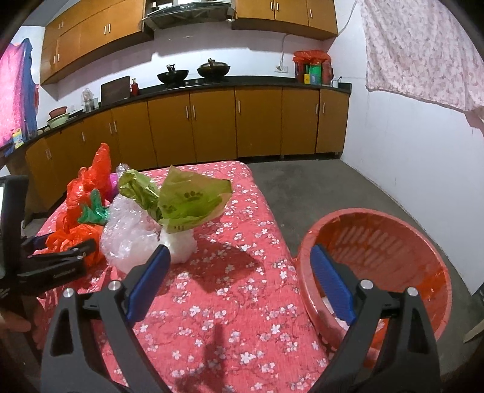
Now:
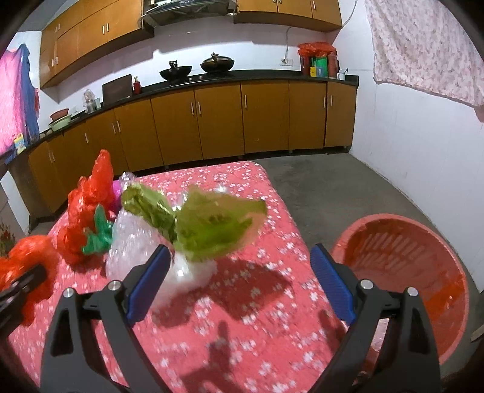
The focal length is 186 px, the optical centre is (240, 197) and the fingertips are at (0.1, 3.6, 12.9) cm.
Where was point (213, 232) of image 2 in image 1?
[188, 207]
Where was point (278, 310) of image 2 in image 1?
[249, 285]
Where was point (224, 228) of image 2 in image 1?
[197, 203]
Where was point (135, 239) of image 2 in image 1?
[128, 219]
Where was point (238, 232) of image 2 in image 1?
[209, 207]
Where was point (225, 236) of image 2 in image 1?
[198, 211]
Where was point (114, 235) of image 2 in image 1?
[109, 216]
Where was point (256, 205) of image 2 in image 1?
[224, 184]
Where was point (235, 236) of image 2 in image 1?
[206, 211]
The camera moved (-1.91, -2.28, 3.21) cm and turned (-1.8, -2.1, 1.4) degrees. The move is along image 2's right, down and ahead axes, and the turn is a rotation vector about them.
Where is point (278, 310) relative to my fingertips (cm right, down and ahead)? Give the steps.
In image 1: (249, 285)
Lens distortion: too large to triangulate
Depth by eye ≈ 15.7 cm
Right of the camera ≈ 3.8 cm
Down from the camera ≈ 11.3 cm
Offset = (right, down, depth) - fingertips = (3.8, 11.3, 15.7) - (0.1, 3.6, 12.9) = (3.7, 7.7, 2.8) cm
Between the fingers? no
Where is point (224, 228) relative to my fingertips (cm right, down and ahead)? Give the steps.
In image 1: (197, 203)
Lens distortion: small
Corrected for the turn = (197, 203) rotated by (1.8, 2.1, -1.4) degrees = (204, 198)
Shift in y = 198 - 228 = -30 px
Pixels from centre = 198 - 197 = 1 px
Depth = (focal length · move down - pixels from centre · move ahead) / shift = (186 · (-2.28) - 1 · 3.21) / (-30) = (-424.08 - 3.21) / (-30) = -427.29 / (-30) = 14.2 cm
Right of the camera = (x - centre x) · depth / focal length = (224 - 240) · 14.2 / 186 = -1.2 cm
Down from the camera = (y - centre y) · depth / focal length = (228 - 197) · 14.2 / 186 = 2.4 cm
Offset = (right, down, depth) - fingertips = (-1.2, 2.4, 14.2) - (0.1, 3.6, 12.9) = (-1.3, -1.2, 1.3) cm
Between the fingers? no
